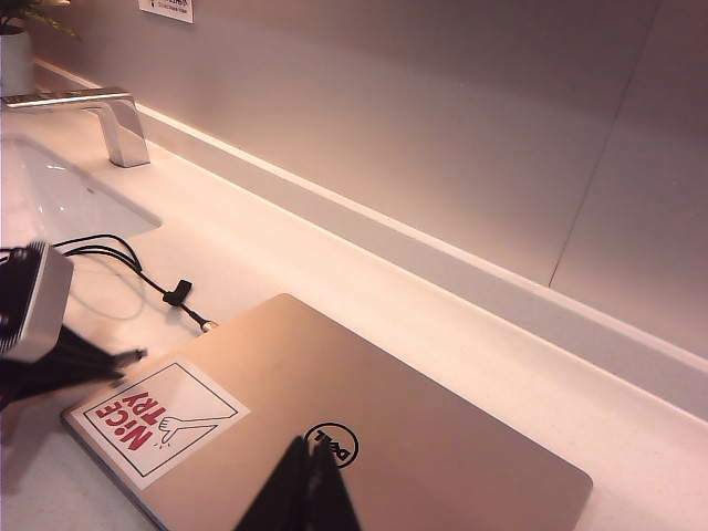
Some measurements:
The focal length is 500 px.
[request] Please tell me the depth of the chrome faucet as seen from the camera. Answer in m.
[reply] Its depth is about 0.769 meters.
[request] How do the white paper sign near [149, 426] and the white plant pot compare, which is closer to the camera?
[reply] The white paper sign is closer.
